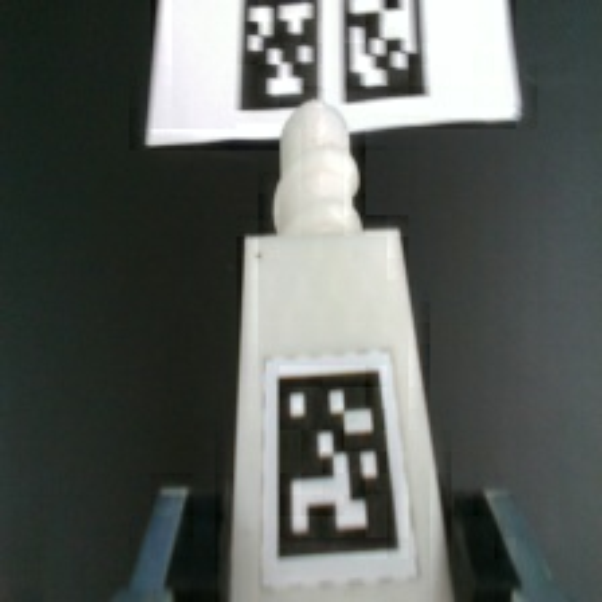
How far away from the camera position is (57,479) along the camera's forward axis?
0.691 ft

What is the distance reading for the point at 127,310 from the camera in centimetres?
22.7

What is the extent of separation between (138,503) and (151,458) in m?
0.013

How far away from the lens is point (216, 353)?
0.722 ft

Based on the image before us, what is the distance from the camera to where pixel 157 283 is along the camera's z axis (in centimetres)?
22.9

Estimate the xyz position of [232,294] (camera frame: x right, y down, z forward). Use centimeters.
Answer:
(-3.9, -0.1, 22.6)

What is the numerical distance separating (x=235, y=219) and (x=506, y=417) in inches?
5.94

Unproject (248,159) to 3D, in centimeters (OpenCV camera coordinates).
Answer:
(-3.2, -4.4, 24.2)

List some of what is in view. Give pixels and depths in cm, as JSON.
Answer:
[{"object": "marker board", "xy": [202, 81], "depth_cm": 25.5}]

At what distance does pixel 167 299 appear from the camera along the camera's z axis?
22.7 centimetres

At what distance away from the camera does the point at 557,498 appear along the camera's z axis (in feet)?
0.651

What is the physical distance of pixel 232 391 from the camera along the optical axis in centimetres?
21.5

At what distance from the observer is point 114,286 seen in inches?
9.07

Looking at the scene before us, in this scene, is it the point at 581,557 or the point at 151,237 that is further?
the point at 151,237

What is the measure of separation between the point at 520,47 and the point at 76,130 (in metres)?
0.262

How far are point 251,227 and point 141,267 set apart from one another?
0.061 m

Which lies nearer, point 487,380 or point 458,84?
point 487,380

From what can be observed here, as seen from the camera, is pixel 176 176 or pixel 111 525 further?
pixel 176 176
